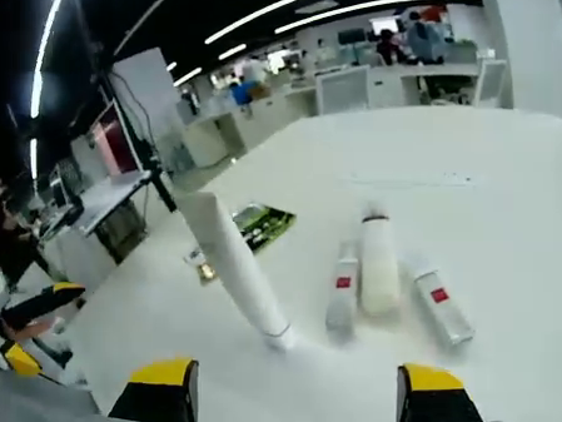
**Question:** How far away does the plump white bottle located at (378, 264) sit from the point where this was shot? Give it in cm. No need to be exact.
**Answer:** ~26 centimetres

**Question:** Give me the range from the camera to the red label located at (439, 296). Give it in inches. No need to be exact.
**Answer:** ~8 inches

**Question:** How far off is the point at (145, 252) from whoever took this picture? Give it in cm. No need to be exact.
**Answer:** ~58 centimetres

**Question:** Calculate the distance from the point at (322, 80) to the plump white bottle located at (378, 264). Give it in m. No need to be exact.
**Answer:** ~1.61 metres

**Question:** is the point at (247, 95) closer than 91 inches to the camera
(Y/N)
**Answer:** N

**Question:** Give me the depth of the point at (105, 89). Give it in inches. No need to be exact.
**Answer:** ~26 inches

